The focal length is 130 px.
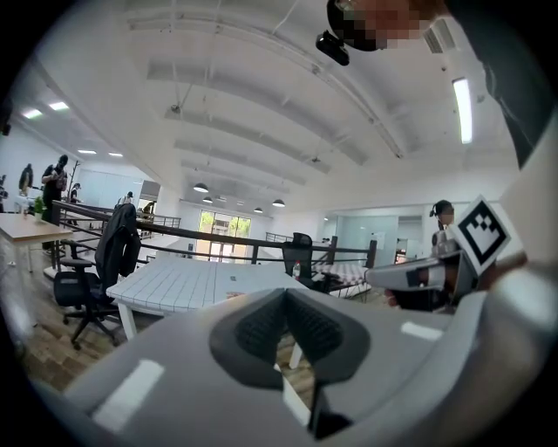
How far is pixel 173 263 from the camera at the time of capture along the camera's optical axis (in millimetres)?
855

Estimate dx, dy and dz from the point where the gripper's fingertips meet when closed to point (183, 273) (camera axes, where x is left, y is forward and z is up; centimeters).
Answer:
(68.4, 64.0, -29.1)

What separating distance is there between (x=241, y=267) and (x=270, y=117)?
3.147 m

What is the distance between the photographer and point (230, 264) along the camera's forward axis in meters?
1.197

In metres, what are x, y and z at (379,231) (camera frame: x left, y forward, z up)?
(-3.324, 3.840, -0.269)

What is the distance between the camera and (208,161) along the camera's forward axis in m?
4.237

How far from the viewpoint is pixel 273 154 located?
391.4cm

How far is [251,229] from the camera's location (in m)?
6.116

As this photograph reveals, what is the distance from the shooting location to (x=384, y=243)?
3.663 meters

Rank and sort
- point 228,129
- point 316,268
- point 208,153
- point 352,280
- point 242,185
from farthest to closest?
1. point 242,185
2. point 208,153
3. point 228,129
4. point 316,268
5. point 352,280

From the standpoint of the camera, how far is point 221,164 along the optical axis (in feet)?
14.635

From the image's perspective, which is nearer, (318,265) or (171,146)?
(318,265)

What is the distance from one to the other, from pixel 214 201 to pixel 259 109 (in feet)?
15.377

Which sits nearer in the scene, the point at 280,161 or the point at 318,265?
the point at 318,265

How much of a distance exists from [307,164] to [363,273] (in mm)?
3663

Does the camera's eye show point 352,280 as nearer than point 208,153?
Yes

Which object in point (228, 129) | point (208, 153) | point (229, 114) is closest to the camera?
point (229, 114)

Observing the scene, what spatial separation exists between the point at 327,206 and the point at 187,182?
6172 millimetres

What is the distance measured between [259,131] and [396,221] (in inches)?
193.39

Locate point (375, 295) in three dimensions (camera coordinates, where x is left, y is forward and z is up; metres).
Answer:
(-2.043, 2.292, -1.565)

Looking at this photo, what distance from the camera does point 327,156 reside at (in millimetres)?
3617

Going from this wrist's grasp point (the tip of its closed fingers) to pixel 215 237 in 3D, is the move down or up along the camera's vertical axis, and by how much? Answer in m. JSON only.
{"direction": "down", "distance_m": 0.099}

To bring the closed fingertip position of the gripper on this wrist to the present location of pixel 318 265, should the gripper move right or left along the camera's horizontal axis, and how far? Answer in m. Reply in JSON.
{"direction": "right", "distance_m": 0.519}

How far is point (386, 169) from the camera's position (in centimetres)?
277.8

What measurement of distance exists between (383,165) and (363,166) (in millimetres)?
628

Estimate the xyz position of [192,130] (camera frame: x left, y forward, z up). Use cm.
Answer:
(252.0, 281.0, 263.8)

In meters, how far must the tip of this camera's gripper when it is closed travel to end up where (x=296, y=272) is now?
1.141
